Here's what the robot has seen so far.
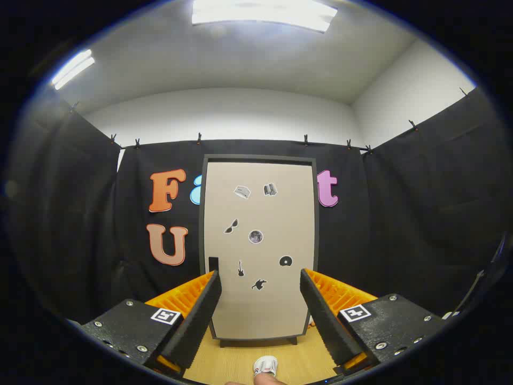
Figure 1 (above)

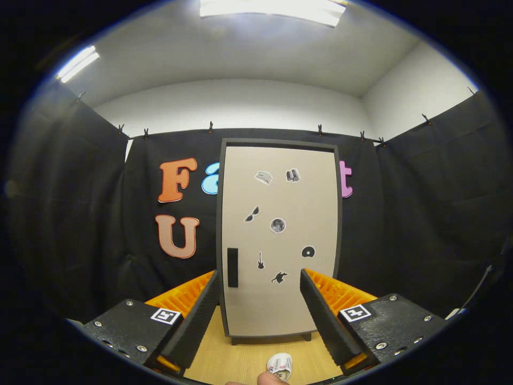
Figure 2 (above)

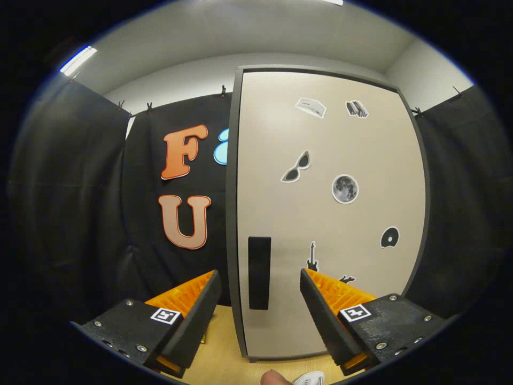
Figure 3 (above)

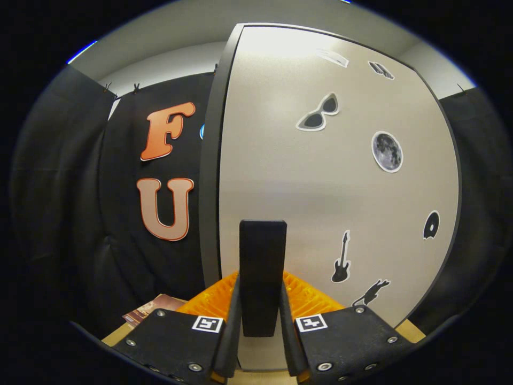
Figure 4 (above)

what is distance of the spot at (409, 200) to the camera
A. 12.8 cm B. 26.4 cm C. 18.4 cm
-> A
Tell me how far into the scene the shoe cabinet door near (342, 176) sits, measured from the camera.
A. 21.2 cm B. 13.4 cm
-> B
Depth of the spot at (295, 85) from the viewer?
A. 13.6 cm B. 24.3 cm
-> A
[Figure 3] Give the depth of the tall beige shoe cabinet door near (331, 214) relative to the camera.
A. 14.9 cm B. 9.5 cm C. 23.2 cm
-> C
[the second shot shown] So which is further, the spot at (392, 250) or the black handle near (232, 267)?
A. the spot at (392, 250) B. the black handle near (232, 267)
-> A
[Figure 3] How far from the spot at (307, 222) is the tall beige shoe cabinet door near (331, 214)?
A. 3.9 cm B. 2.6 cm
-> A
